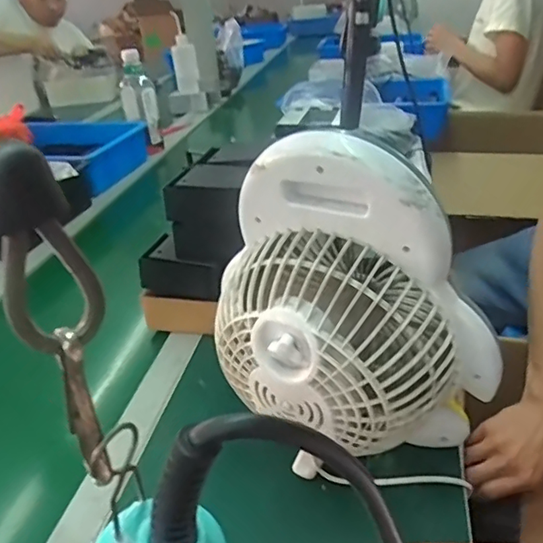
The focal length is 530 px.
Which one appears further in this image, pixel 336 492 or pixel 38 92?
pixel 38 92

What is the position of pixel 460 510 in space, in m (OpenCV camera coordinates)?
(0.160, 0.202, 0.445)

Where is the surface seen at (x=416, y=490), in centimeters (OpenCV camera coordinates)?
(12.5, 18.9, 45.2)

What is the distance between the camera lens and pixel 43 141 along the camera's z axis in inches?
51.91

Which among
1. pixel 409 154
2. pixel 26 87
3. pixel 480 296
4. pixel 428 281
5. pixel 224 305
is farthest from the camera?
pixel 26 87

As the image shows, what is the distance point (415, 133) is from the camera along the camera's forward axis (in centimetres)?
111.6

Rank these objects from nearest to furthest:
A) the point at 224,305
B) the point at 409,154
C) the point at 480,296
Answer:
the point at 224,305 < the point at 480,296 < the point at 409,154

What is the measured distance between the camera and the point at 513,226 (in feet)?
3.612

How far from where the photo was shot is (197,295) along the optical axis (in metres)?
0.631

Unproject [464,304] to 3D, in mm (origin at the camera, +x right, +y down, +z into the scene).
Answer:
(147, 25, 401)

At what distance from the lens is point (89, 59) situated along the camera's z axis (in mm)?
1994

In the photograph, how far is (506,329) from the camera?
3.402 feet

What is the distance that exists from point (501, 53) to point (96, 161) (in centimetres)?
119.3

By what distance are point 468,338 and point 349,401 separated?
0.108 m

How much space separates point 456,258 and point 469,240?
73 millimetres

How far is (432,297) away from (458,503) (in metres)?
0.191

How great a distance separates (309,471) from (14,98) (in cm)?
211.8

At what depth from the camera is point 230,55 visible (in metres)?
1.952

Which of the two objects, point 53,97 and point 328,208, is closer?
point 328,208

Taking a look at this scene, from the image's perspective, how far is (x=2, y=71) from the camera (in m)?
2.018

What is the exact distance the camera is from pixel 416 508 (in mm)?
445

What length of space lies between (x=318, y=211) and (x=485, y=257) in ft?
2.652

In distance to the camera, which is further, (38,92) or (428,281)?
(38,92)
